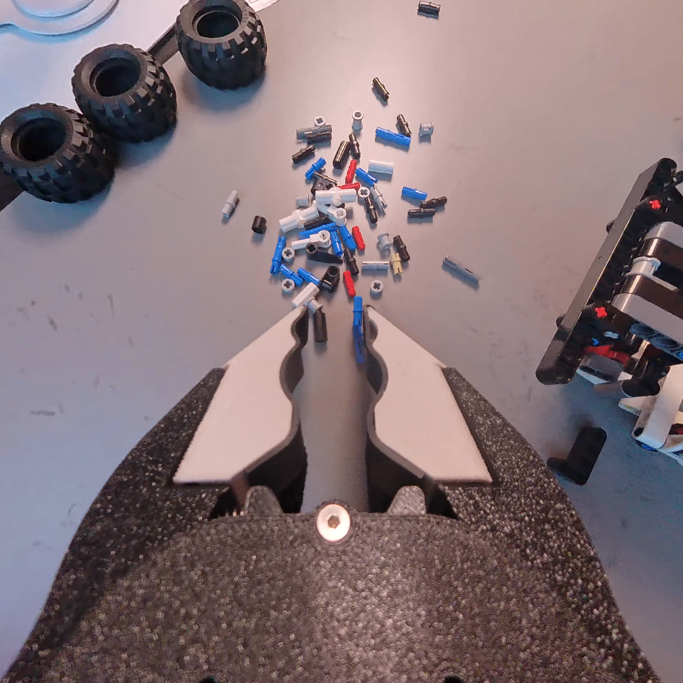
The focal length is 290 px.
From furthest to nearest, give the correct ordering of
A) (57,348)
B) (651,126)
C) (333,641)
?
(651,126)
(57,348)
(333,641)

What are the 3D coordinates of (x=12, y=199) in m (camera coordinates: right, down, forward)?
(-0.209, -0.090, 0.182)

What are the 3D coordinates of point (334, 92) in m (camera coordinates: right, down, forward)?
(-0.005, -0.174, 0.200)

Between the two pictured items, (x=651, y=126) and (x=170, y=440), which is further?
(x=651, y=126)

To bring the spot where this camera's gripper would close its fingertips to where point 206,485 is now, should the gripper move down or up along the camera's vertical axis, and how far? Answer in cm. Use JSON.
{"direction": "down", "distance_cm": 4.6}

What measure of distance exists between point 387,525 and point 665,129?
1.011ft

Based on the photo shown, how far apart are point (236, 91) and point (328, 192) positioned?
112 mm

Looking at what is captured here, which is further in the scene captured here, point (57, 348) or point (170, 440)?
point (57, 348)

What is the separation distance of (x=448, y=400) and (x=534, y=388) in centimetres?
10.8

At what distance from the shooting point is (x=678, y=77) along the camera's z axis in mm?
202

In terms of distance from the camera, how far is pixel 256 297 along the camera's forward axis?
0.558 feet

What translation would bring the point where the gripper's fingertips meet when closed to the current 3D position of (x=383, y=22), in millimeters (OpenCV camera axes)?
(31, -222, 60)

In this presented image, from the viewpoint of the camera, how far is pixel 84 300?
16.9 centimetres

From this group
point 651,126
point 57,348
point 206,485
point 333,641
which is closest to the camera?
point 333,641

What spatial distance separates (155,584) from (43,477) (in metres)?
0.167

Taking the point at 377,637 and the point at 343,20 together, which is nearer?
the point at 377,637

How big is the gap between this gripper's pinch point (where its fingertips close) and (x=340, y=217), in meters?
0.063

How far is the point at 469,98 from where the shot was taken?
0.199 metres

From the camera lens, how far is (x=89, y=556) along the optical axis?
51 millimetres

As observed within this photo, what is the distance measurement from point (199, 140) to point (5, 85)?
139mm

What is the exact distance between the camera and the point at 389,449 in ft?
0.230

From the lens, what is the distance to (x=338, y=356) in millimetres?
163

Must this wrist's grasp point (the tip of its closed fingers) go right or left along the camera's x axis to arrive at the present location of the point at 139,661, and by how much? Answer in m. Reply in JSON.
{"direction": "left", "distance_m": 0.027}

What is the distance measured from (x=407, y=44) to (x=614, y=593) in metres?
0.355

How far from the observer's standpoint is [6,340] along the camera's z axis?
163 millimetres

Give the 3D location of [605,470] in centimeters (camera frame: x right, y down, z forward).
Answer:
(13.9, 6.8, 15.0)

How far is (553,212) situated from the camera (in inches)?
7.13
